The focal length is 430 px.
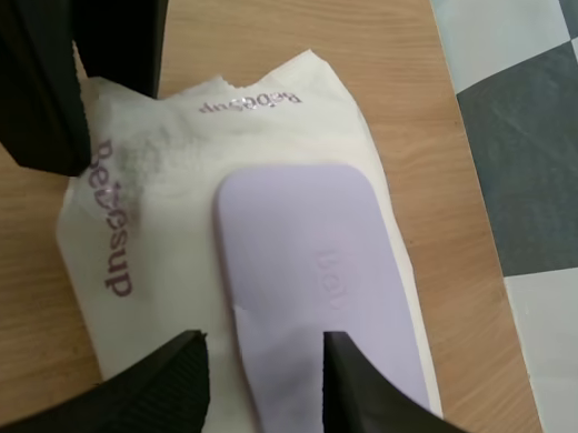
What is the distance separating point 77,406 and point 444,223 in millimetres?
277

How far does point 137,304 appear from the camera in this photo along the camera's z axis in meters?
0.124

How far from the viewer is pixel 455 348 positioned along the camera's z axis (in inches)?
11.13

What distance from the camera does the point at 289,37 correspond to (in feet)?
0.858

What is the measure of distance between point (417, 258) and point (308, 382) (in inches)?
6.81

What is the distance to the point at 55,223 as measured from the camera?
17.3cm

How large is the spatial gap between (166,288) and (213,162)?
41 millimetres

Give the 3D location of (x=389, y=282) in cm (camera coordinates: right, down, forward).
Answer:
(3.8, 2.5, 15.9)

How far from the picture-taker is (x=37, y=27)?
95mm

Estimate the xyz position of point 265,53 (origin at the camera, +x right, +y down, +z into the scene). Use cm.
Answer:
(-1.3, -9.3, 24.9)

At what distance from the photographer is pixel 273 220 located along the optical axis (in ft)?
0.453

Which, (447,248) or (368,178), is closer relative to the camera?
(368,178)

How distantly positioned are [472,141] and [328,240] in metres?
0.248

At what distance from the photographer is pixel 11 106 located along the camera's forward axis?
111 mm

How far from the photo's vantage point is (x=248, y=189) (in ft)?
0.449

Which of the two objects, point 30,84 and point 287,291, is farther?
point 287,291

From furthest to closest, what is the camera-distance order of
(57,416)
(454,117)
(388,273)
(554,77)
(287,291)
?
(454,117)
(554,77)
(388,273)
(287,291)
(57,416)

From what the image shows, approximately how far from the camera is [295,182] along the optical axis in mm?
148

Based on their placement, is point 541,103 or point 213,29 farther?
point 541,103

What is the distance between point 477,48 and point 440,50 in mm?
30

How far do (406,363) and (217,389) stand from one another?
71mm

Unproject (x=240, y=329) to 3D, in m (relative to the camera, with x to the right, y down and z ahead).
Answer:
(-0.014, 0.033, 0.125)

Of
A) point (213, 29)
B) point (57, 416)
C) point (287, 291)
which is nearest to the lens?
point (57, 416)
